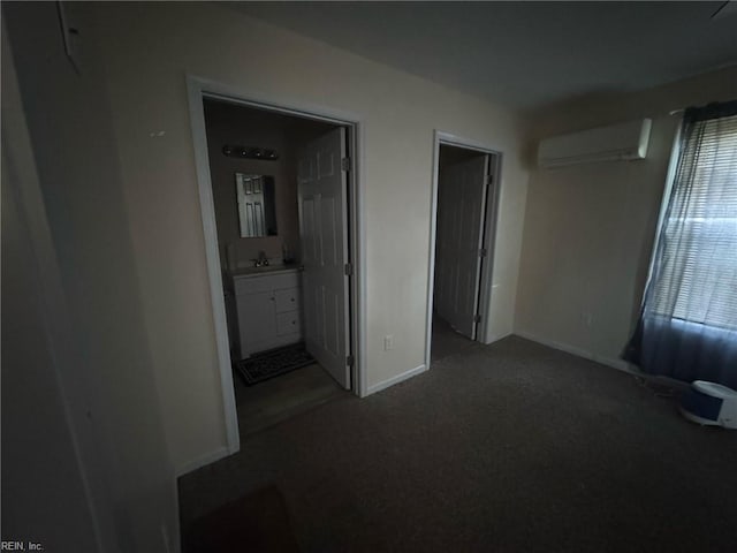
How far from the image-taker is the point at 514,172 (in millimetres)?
2783

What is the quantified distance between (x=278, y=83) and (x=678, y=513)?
2.97 m

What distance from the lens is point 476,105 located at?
2318 millimetres

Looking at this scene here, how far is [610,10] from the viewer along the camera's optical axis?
133 cm

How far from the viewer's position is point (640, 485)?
1437 mm

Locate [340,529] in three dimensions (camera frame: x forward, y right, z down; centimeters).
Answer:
(124, -13, 116)

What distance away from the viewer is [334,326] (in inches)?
89.9

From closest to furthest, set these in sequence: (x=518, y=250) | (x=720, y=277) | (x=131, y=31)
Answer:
1. (x=131, y=31)
2. (x=720, y=277)
3. (x=518, y=250)

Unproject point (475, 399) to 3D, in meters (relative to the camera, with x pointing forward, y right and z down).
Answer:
(2.14, 0.84, 0.97)

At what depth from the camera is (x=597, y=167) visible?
2.45m

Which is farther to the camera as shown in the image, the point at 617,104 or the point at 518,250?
the point at 518,250

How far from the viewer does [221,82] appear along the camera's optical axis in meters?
1.33

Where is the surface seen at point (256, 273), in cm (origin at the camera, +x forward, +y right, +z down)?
(264, -110, -3)

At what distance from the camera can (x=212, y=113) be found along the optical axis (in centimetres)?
257

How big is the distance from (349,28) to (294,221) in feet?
6.64

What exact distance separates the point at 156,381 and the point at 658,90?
397 cm

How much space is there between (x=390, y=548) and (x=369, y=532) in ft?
0.37

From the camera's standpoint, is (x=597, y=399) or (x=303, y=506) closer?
(x=303, y=506)

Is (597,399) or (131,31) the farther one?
(597,399)

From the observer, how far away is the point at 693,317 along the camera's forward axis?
6.83ft

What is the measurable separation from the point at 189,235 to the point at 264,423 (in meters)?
1.35

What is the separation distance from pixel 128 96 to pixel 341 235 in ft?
4.14

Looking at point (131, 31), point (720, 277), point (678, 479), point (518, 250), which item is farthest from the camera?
point (518, 250)
